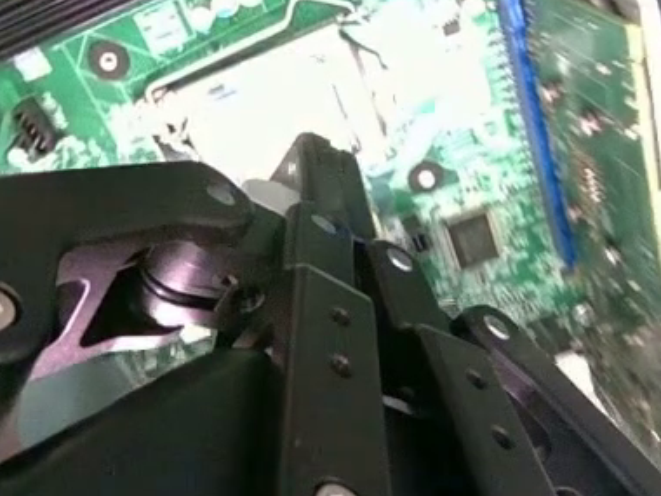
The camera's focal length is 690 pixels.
<question>Using depth, how far is point (623, 136) from point (174, 119)? Roughly is fine. Tell me briefly.</question>
<answer>That's roughly 12 cm.</answer>
<question>distance from camera to point (188, 227)? Roughly is fine. Tell me briefly.</question>
<answer>About 10 cm.</answer>
<question>Point (611, 21) is further than point (378, 401) by how much? Roughly is fine. Tell me briefly.</question>
<answer>Point (611, 21) is farther by 6 cm.</answer>
